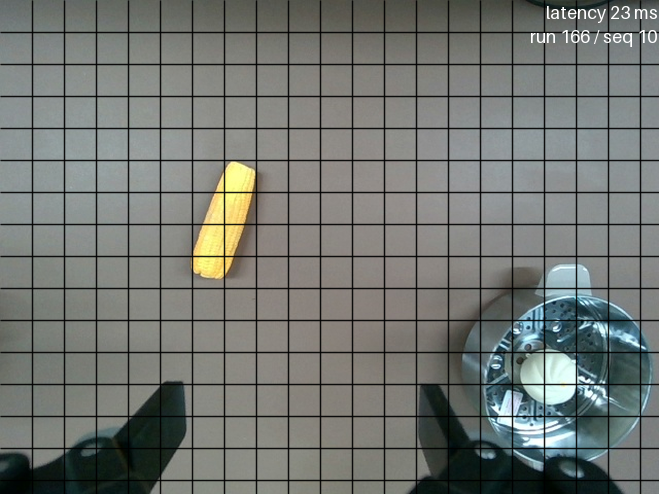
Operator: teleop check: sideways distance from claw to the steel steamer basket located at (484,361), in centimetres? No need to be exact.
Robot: 22 to the right
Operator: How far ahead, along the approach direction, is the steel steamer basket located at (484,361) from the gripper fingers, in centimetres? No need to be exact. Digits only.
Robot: 35
